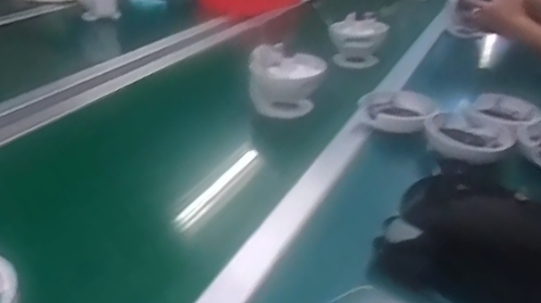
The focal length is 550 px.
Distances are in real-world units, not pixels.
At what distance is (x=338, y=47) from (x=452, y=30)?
431 mm

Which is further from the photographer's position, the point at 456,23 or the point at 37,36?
the point at 456,23

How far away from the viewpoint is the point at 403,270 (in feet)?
1.779

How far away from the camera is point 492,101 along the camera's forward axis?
0.871 m

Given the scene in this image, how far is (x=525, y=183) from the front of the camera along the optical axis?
2.297ft

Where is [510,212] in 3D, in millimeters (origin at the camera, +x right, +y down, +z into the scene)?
(233, 59, 533)

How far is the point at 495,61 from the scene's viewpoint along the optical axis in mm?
1305

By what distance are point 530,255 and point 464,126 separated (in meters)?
0.364

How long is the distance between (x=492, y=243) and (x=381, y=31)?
2.190ft

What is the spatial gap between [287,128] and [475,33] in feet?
1.961

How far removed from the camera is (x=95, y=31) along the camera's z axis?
1364 mm

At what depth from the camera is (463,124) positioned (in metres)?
0.845

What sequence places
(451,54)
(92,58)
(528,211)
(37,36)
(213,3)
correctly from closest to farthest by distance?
(528,211)
(37,36)
(92,58)
(451,54)
(213,3)

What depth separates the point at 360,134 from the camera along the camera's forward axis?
32.43 inches

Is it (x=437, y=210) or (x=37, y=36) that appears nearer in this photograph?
(x=437, y=210)

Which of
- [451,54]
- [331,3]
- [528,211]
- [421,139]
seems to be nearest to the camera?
[528,211]

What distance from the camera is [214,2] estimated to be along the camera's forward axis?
1.752 metres

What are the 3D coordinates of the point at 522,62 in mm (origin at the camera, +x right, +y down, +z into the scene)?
(567, -200, 1235)

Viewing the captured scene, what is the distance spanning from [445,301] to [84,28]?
3.609 ft

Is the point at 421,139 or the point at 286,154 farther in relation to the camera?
the point at 286,154

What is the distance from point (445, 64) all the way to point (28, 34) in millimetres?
1060

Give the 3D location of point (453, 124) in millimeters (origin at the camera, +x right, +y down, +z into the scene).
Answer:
(283, -42, 845)

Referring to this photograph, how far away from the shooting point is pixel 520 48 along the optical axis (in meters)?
1.209
